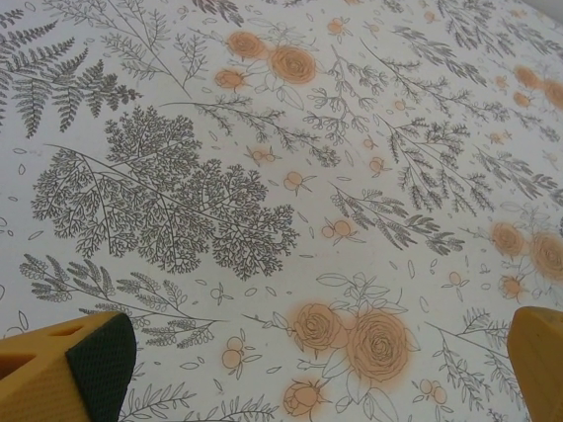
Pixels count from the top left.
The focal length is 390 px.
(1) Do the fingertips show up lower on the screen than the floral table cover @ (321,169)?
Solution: Yes.
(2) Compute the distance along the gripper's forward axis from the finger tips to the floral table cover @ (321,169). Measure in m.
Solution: It's 0.192 m.
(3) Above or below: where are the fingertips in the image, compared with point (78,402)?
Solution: The fingertips appear above point (78,402) in the image.
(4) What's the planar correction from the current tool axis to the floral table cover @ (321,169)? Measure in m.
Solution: Shift 0.003 m right and 0.040 m down.
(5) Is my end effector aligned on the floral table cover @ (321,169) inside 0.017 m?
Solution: no
